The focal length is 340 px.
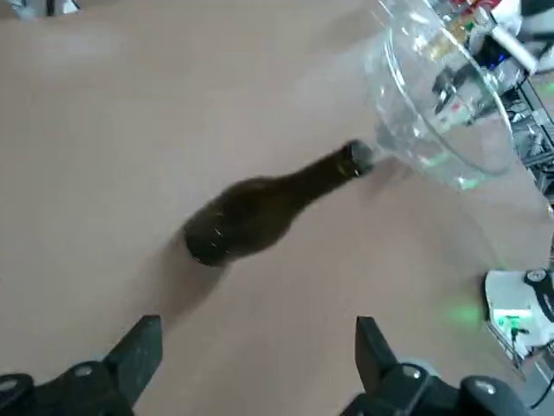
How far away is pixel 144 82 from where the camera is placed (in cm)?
49.1

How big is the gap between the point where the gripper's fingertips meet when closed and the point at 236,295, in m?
0.337

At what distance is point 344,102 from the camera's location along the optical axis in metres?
0.749

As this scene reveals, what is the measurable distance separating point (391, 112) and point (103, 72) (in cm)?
41.8

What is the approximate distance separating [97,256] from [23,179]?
11.7 cm

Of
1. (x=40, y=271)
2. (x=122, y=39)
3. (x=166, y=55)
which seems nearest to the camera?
(x=40, y=271)

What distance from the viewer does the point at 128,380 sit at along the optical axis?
0.112 m

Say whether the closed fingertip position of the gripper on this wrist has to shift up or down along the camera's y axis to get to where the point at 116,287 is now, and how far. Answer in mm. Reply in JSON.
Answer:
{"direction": "down", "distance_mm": 38}

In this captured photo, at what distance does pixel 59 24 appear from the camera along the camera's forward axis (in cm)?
44.4

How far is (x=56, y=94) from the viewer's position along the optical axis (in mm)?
420

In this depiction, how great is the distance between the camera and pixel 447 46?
0.781 ft

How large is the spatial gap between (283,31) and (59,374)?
0.693m

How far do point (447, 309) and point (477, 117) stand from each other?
2.022 ft

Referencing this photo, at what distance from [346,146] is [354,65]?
64.3cm

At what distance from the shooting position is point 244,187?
35.4cm

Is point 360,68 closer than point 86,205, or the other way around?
point 86,205

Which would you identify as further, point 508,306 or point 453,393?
point 508,306

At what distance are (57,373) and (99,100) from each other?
1.096 ft

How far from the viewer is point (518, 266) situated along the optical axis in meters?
1.000

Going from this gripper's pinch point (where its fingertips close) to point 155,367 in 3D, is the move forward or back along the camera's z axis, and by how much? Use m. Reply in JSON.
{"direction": "back", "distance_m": 0.023}

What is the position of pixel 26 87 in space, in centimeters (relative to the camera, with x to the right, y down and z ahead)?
(-30.5, -15.1, 40.3)

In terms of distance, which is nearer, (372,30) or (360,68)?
(360,68)

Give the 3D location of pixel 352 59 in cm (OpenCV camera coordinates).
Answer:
(18.1, -37.4, 81.5)

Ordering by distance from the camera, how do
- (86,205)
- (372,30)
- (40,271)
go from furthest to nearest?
(372,30) > (86,205) > (40,271)

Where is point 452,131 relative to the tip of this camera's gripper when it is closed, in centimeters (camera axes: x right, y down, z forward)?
(13.9, -11.2, 9.6)

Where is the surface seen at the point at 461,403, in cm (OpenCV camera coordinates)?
(5.0, 5.2, 9.0)

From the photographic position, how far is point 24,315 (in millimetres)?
346
